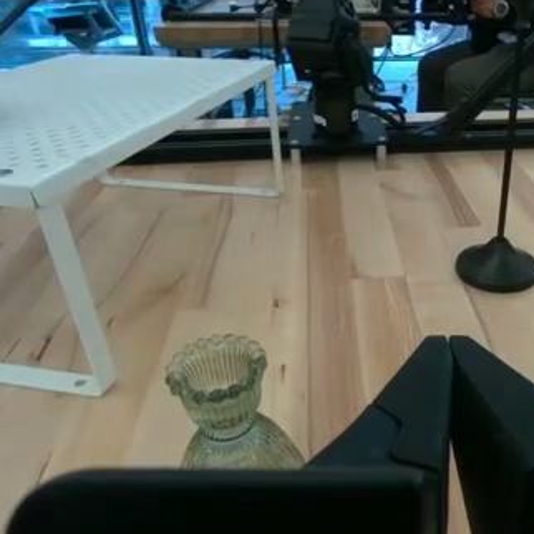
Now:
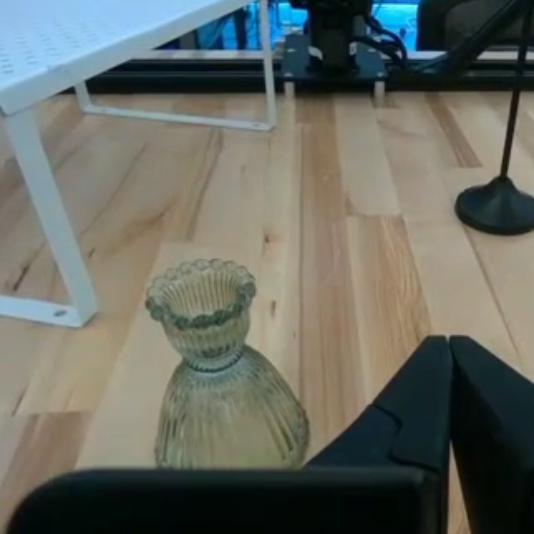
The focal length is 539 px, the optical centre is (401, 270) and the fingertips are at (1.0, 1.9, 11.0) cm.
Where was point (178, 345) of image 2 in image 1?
[195, 417]
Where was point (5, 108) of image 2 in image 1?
[39, 201]
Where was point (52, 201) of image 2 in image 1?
[78, 279]
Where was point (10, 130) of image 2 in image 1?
[42, 217]
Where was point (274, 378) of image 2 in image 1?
[284, 444]
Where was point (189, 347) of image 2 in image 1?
[206, 418]
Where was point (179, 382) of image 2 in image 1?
[196, 450]
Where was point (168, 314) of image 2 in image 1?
[186, 389]
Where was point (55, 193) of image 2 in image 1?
[81, 272]
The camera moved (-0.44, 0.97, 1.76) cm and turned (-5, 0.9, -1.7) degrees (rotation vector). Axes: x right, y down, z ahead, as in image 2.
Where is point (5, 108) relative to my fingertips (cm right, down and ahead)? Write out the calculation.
Match in image 1: (39, 201)
Lens distortion: small
With the camera's turn undone = (39, 201) rotated by (5, -0.9, 1.7) degrees = (24, 140)
Shift in y = 140 - 108 = 32 px
Pixels from centre = 140 - 270 = -130 px
Depth = (focal length * move down - pixels from centre * move ahead) / shift = (539 * 0.97 - (-130) * 1.76) / 32 = (522.83 - (-228.8)) / 32 = 751.63 / 32 = 23.5 cm
Right of the camera ≈ -17.5 cm
Down from the camera ≈ -7.2 cm
Offset = (right, down, depth) - fingertips = (-17.5, -7.2, 23.5) - (1.0, 1.9, 11.0) = (-18.5, -9.1, 12.5) cm
Between the fingers? no
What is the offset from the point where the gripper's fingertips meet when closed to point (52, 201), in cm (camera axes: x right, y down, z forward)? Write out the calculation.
Match in image 1: (78, 279)
Lens distortion: small, but the shift is too small to rely on once the turn is undone
Estimated depth ≈ 26.8 cm
Right of the camera ≈ -17.6 cm
Down from the camera ≈ -3.5 cm
Offset = (right, down, depth) - fingertips = (-17.6, -3.5, 26.8) - (1.0, 1.9, 11.0) = (-18.6, -5.4, 15.8) cm
Between the fingers? no
